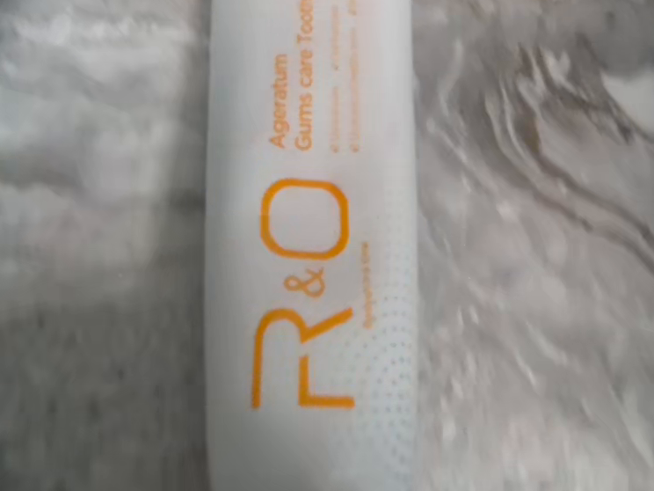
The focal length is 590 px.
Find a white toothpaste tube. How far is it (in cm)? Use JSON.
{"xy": [313, 120], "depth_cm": 11.5}
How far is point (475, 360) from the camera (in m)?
0.124
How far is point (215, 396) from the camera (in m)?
0.101
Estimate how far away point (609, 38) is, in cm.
16.2
